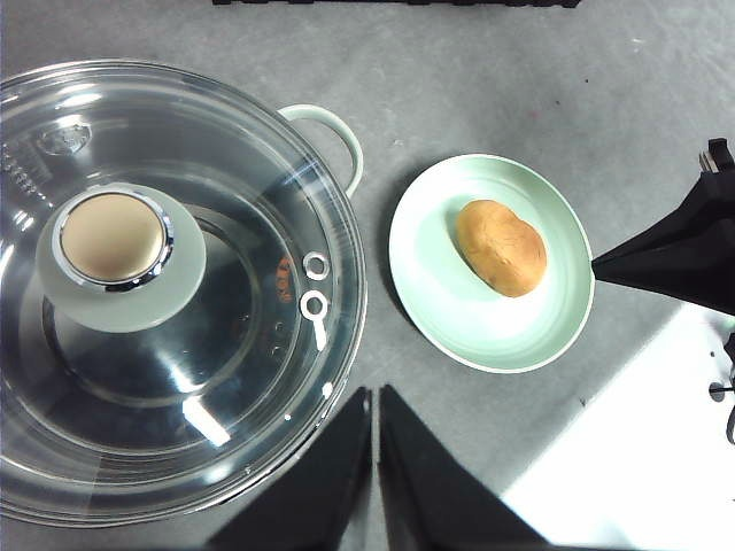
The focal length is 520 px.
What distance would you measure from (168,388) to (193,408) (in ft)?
0.075

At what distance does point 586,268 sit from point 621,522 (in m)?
0.231

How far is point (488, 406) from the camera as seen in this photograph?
461mm

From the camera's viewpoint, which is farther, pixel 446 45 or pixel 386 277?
pixel 446 45

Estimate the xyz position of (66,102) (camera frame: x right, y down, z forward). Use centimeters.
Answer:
(-17.3, -9.4, 28.7)

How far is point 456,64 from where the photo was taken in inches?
21.51

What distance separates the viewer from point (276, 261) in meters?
0.388

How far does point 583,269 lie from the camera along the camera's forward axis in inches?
20.18

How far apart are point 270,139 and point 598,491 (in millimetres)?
408

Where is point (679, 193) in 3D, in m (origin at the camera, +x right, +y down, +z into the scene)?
(0.333, -0.091, 0.588)

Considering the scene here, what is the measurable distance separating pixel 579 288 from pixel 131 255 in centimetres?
41.3

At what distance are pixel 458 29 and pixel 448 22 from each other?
0.043ft

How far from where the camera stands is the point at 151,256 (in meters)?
0.221

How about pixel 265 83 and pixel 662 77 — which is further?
pixel 662 77

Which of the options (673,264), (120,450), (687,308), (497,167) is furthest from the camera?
(687,308)

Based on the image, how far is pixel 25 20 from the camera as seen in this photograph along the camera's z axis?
43.0 centimetres

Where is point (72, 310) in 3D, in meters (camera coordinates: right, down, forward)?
(-0.137, 0.016, 0.233)

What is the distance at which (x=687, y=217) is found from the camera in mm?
278

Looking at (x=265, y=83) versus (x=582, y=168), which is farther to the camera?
(x=582, y=168)

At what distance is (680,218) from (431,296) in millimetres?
227

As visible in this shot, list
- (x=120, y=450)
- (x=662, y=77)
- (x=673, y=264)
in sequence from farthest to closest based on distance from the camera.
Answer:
(x=662, y=77), (x=120, y=450), (x=673, y=264)

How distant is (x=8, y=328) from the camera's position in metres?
0.319

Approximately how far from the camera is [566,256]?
518 millimetres
